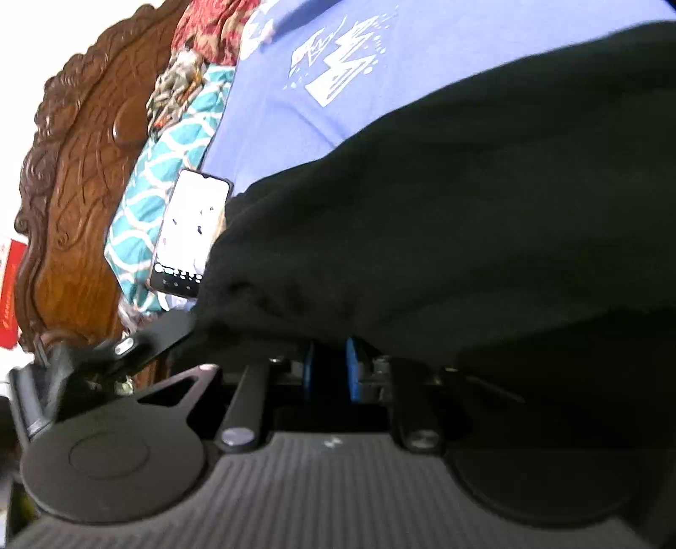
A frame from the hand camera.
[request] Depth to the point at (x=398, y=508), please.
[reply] That's 4.1 centimeters.
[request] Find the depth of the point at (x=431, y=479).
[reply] Looks like 4.7 centimeters.
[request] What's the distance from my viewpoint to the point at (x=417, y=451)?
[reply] About 5.6 centimeters.
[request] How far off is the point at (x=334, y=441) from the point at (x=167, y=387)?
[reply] Somewhere around 5.1 centimeters.
